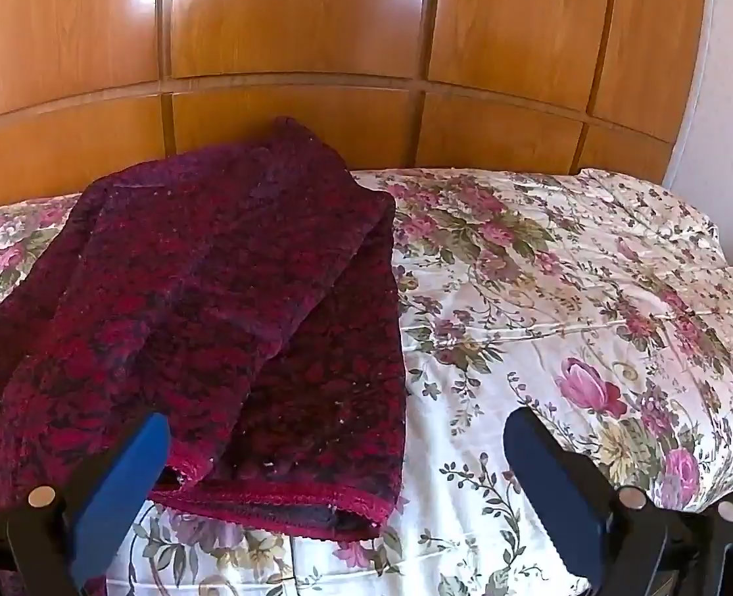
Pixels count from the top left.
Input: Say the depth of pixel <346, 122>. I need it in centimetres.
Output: 60.6 cm
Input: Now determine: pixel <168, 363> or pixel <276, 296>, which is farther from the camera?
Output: pixel <276, 296>
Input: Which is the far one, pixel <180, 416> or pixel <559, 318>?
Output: pixel <559, 318>
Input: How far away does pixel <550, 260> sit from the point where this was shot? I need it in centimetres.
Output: 47.3 cm
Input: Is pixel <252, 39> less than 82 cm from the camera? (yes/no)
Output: yes
